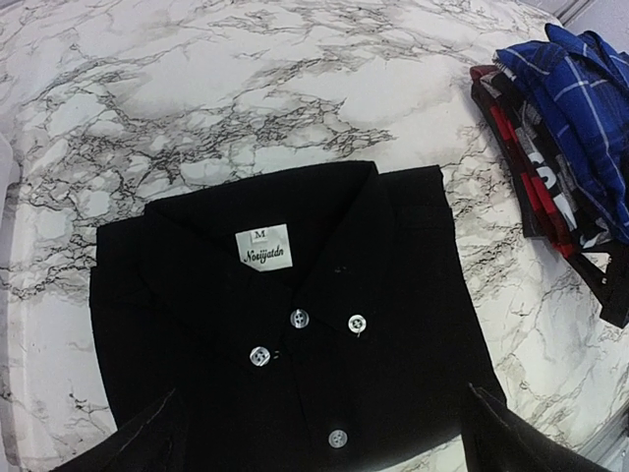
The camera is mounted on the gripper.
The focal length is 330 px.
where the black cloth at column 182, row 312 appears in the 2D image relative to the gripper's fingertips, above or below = above
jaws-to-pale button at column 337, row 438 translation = right by 9 millimeters, down by 92 millimeters and forward by 48 millimeters
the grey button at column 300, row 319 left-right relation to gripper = left
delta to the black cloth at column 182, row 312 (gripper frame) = left by 82 millimeters, down by 24 millimeters and forward by 83 millimeters
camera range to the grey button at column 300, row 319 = 197 millimeters
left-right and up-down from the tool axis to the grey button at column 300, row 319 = left by 14 millimeters and down by 37 millimeters
